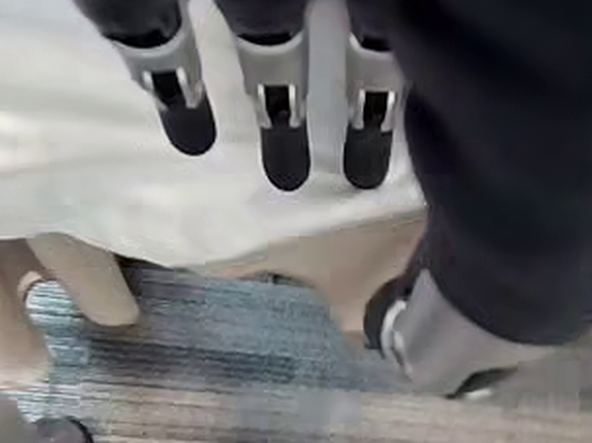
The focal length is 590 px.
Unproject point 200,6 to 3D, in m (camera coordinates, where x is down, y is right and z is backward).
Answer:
(-0.069, -0.030, -0.197)

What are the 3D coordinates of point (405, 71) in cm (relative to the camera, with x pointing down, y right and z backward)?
(-2.0, 1.5, -7.9)

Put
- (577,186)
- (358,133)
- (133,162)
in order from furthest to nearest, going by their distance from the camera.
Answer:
(133,162)
(358,133)
(577,186)

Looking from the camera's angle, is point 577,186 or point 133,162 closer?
point 577,186

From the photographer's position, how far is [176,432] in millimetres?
788

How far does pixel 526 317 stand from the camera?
0.094 m

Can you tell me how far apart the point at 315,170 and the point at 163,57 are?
109mm

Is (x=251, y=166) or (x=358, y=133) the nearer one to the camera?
(x=358, y=133)

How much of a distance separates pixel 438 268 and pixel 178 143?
107 millimetres

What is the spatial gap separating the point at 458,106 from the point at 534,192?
14 mm

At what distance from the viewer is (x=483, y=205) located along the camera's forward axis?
78 millimetres

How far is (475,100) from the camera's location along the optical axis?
66 mm

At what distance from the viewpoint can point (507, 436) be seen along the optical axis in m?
0.855

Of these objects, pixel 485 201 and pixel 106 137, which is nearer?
pixel 485 201

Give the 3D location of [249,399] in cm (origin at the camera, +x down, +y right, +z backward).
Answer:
(24.9, -6.5, -81.2)

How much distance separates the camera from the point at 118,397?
2.579 ft

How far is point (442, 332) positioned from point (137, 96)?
0.499 feet

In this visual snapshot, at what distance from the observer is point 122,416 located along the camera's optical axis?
0.783m

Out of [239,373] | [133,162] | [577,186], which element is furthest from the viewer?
[239,373]

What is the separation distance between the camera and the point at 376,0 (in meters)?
0.077

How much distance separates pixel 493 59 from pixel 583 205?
0.071 ft

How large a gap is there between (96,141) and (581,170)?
0.201 m

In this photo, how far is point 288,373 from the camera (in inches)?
32.53
